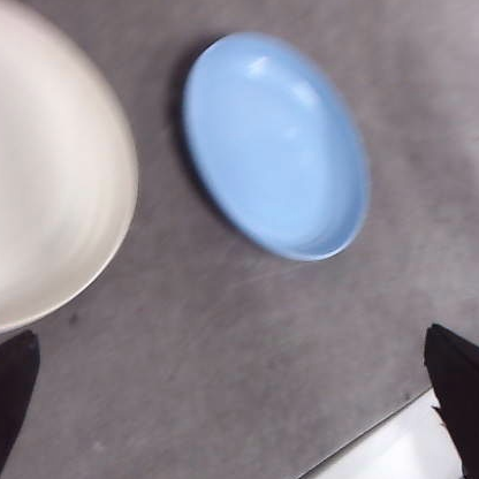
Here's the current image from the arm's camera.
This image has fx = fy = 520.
(1) Forward gap along the approach axis between gripper tips and the blue plate @ 273,138? (Unit: centimetres) No need to be exact. Digits only.
Solution: 35
(2) Side offset from my fingertips to the blue plate @ 273,138? (Unit: centimetres) No need to be exact.
Solution: right: 3
